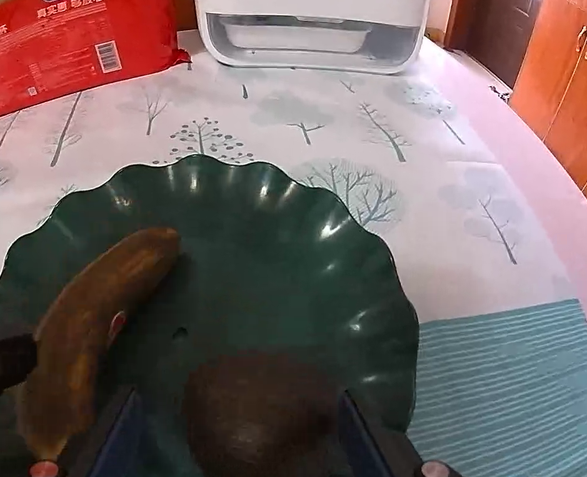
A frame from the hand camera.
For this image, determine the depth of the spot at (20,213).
24.6cm

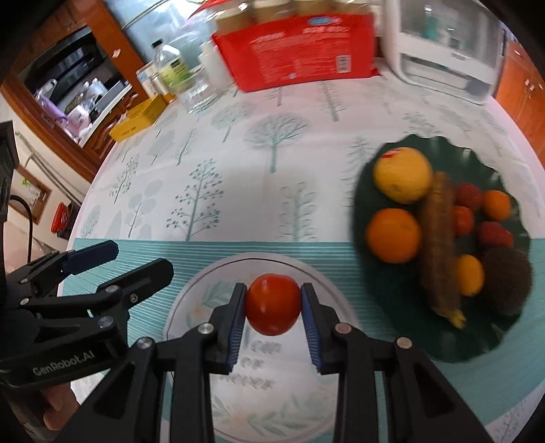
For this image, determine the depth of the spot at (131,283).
9.1cm

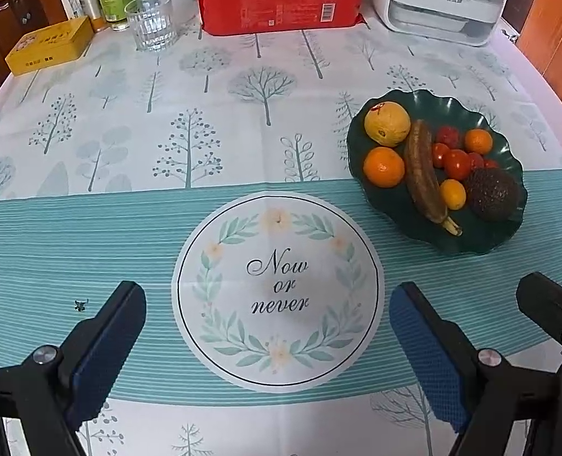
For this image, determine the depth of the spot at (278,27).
50.8cm

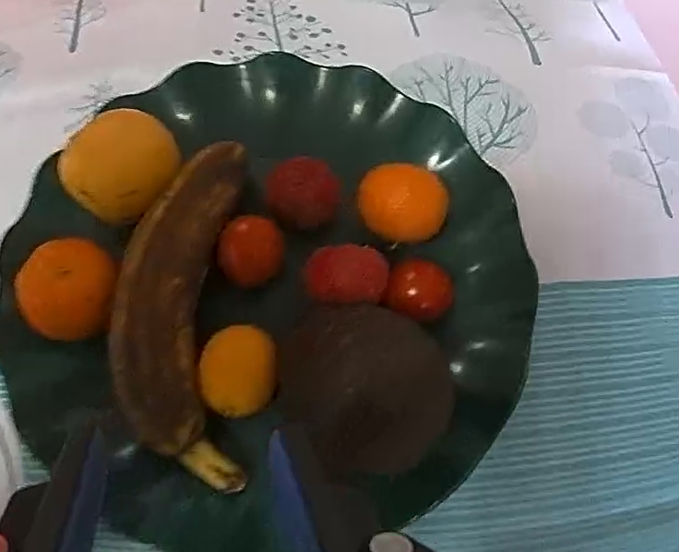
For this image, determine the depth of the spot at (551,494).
22.4cm

